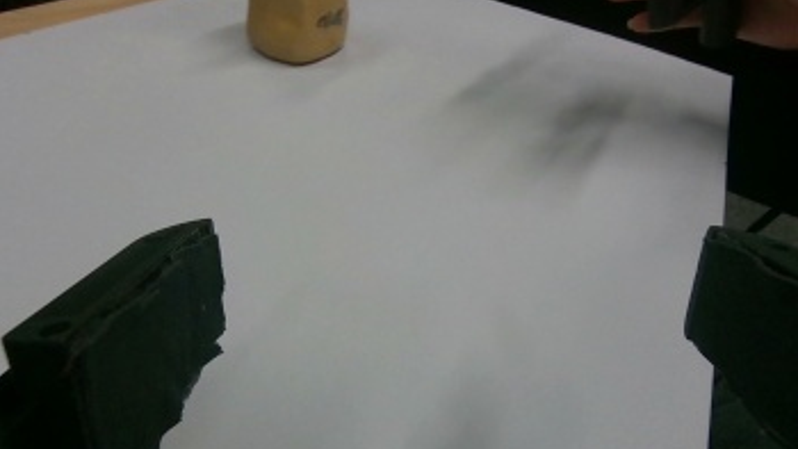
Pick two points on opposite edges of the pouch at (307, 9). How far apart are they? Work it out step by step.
Actual size ≈ 7.6 cm
Edges: (249, 9), (347, 9)
Size in the image = 347 - 249 = 98 px
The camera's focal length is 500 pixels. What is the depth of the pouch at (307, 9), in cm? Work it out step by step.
Depth = focal length · actual size / size in the image = 500 · 7.6 / 98 = 38.8 cm
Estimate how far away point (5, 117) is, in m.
0.29
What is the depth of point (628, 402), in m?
0.21
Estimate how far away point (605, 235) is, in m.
0.29
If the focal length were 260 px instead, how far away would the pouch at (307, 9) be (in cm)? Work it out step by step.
Depth = focal length · actual size / size in the image = 260 · 7.6 / 98 = 20.2 cm
